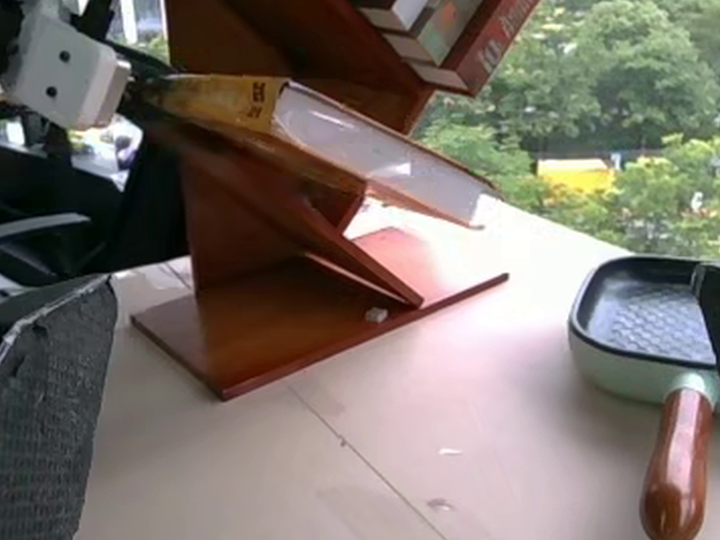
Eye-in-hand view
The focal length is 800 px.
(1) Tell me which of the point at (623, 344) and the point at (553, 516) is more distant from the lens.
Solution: point at (623, 344)
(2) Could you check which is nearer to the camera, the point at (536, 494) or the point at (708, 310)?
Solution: point at (708, 310)
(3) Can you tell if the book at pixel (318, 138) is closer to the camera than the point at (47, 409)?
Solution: no
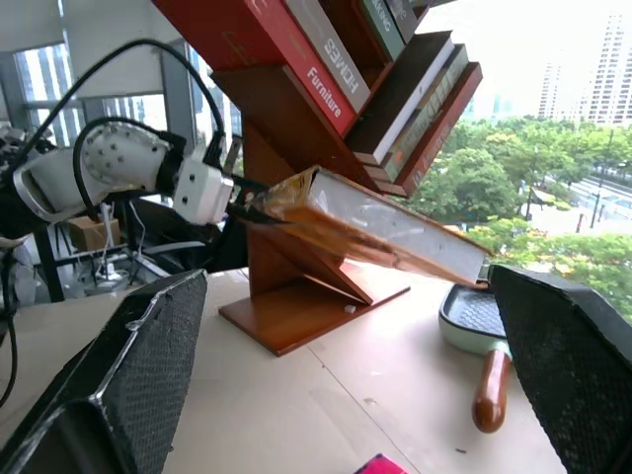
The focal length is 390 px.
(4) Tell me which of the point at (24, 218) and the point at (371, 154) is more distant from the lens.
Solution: point at (371, 154)
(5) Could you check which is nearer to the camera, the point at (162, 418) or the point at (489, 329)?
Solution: point at (162, 418)
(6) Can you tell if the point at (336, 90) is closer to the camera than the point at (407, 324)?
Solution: yes
